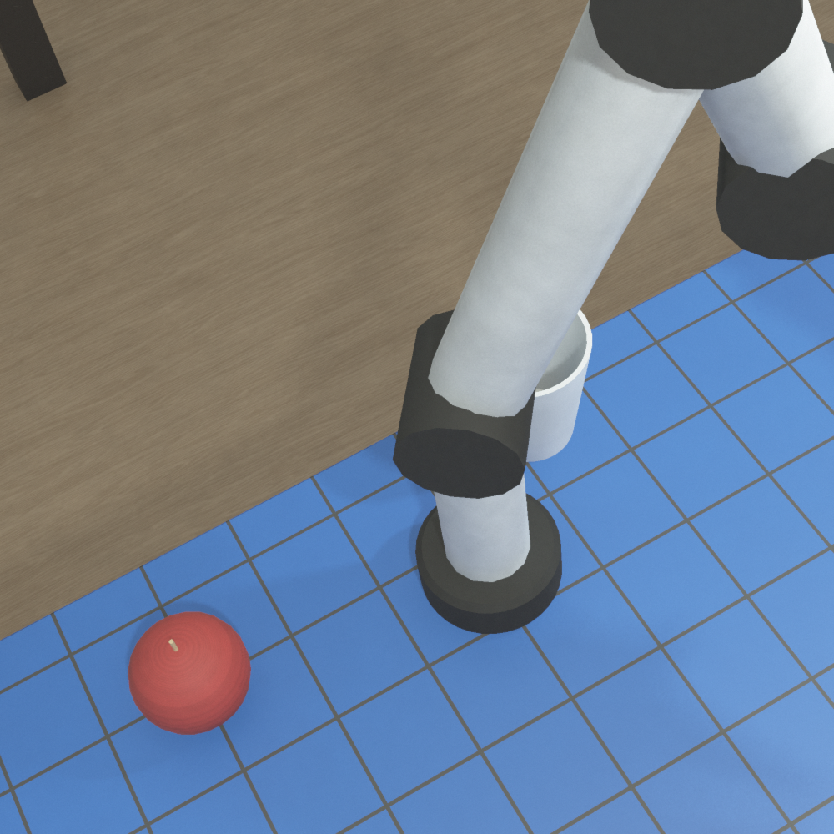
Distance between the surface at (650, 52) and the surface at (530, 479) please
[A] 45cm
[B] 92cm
A
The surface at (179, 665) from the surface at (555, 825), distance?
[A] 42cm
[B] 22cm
B
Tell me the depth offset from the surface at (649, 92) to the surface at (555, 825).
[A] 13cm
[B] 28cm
B
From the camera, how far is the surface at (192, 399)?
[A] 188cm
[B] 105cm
A
